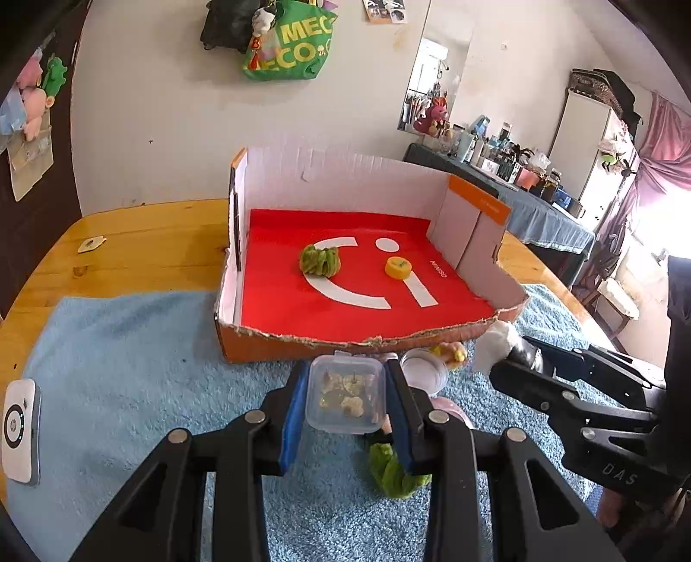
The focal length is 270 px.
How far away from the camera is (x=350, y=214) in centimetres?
33.6

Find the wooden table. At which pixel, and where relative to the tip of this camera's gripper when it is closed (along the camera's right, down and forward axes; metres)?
(143,242), offset (-0.272, -0.112, 0.142)

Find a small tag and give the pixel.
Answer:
[90, 244]

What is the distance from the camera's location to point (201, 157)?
968 mm

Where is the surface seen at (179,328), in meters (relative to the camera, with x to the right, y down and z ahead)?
(-0.139, 0.024, 0.188)

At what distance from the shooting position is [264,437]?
72 mm

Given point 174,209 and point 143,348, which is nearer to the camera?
point 143,348

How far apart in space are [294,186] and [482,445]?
0.312 meters

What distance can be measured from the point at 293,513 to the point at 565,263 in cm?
185.8

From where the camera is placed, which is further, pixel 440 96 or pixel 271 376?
pixel 440 96

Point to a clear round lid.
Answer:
(423, 370)

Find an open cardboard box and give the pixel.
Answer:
[359, 342]

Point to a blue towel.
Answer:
(130, 368)

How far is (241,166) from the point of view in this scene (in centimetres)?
21.0

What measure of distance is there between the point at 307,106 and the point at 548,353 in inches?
49.59

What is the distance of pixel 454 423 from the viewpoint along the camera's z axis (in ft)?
0.236

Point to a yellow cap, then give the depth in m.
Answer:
(398, 267), 0.286 m

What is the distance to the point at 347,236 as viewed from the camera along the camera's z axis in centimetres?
34.0

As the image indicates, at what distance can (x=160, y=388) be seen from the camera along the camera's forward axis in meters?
0.146

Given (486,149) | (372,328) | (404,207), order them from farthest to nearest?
(486,149), (404,207), (372,328)

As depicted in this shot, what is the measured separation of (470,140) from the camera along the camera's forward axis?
975 mm

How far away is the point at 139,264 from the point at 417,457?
0.329 m

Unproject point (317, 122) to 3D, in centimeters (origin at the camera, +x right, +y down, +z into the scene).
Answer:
(-13.3, -82.0, 102.5)
